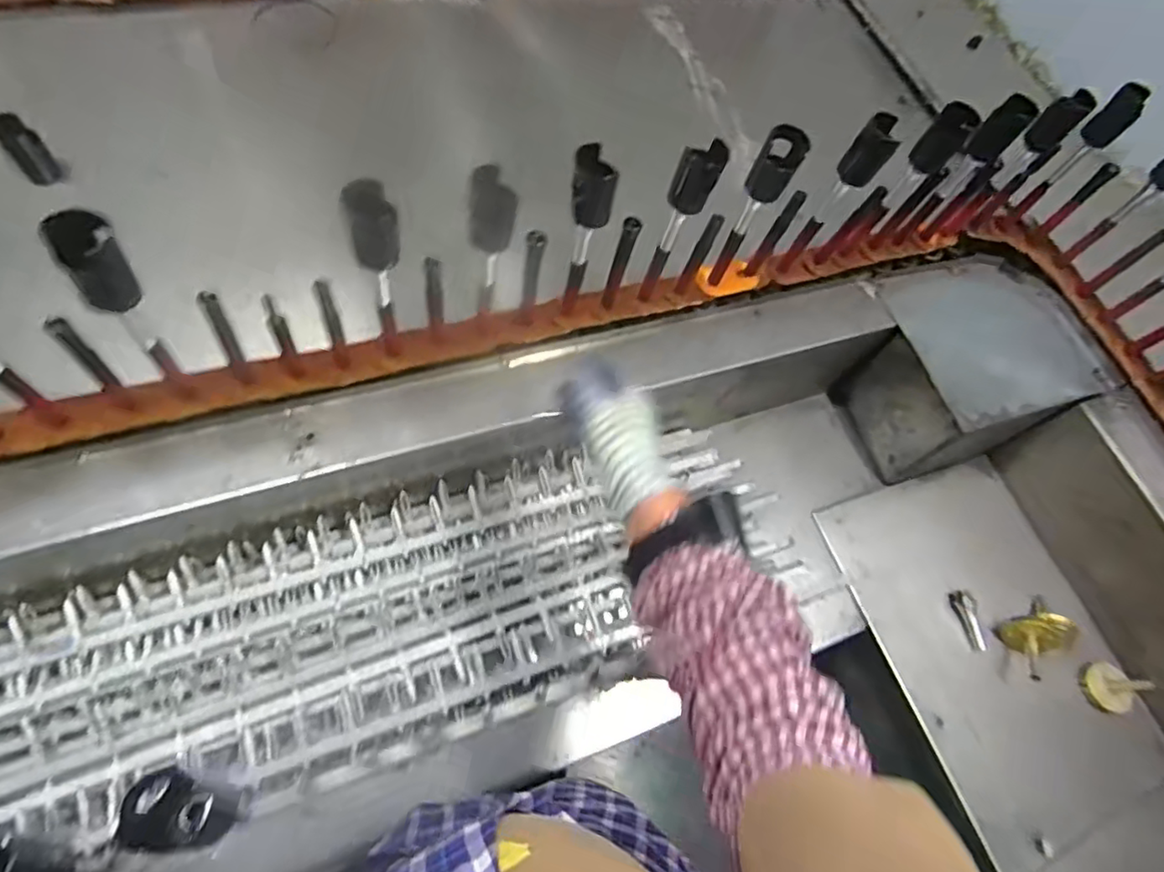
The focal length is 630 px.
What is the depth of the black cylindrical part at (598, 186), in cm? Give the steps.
Endpoints: (597, 142), (588, 229)
Actual size ≈ 8.2 cm
Apparent size = sqrt((597 - 588)^2 + (229 - 142)^2) = 87 px
Distance from the camera = focal length * actual size / apparent size = 630 * 8.2 / 87 = 59.4 cm
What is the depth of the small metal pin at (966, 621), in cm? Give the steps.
Endpoints: (955, 590), (985, 650)
Actual size ≈ 9.8 cm
Apparent size = sqrt((985 - 955)^2 + (650 - 590)^2) = 67 px
Distance from the camera = focal length * actual size / apparent size = 630 * 9.8 / 67 = 92.1 cm
